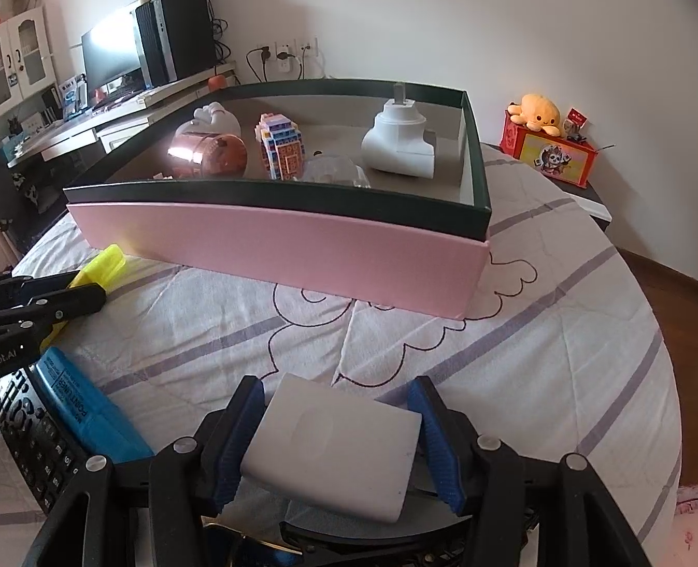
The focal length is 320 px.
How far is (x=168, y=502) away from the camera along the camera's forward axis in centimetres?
4.7

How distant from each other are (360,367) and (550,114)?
109.9 centimetres

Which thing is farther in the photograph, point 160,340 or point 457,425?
point 160,340

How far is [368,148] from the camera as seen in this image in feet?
0.721

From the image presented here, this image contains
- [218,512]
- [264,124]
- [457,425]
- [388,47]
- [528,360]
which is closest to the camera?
[218,512]

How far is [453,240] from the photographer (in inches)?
4.52

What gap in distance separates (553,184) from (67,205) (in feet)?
1.348

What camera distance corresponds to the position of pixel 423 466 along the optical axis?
97 mm

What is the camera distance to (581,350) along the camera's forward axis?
124 millimetres

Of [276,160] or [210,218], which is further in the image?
[276,160]

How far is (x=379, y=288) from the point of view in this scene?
143 mm

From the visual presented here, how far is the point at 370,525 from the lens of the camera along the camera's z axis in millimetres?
83

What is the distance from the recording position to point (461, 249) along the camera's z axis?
0.116 meters

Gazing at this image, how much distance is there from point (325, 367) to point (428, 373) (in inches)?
1.68

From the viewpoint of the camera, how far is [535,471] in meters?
0.063

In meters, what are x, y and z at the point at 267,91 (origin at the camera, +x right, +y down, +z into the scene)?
(-0.089, -0.218, 0.305)

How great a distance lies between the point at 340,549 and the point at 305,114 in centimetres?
36.4

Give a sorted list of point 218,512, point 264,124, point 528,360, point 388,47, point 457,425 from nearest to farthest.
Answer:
point 218,512
point 457,425
point 528,360
point 264,124
point 388,47

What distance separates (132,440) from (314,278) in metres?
0.110

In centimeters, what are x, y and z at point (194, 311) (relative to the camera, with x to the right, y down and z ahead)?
(-8.0, 1.4, 15.1)

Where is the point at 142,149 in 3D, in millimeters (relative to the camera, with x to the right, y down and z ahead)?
(-186, -127, 229)

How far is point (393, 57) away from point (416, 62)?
3.44 inches

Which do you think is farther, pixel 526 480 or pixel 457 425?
pixel 457 425
